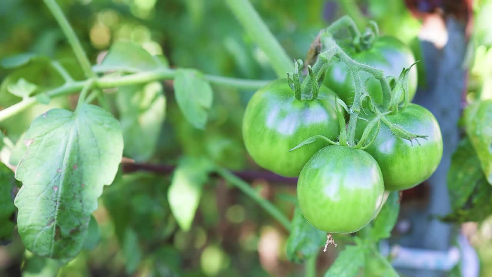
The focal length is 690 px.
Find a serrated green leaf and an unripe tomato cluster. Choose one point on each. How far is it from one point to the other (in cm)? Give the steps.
Serrated green leaf: at (64, 176), depth: about 45.1 cm
Unripe tomato cluster: at (343, 167), depth: about 39.8 cm
Difference across the image: about 17.6 cm
Depth difference = 45.1 - 39.8 = 5.3 cm
Total distance = sqrt(difference across the image^2 + depth difference^2) = sqrt(17.6^2 + 5.3^2) = 18.4 cm
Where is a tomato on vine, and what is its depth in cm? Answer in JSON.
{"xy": [286, 127], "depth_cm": 43.4}
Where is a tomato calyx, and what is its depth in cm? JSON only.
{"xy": [400, 90], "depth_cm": 42.5}
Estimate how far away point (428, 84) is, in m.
0.606
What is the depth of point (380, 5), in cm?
72.6
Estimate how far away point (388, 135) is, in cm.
42.2
